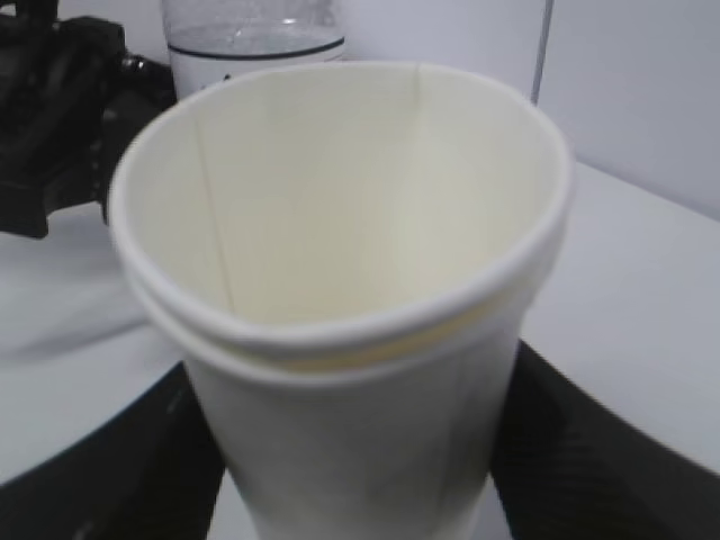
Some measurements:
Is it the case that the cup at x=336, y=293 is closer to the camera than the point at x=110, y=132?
yes
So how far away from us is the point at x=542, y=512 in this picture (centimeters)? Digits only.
8.8
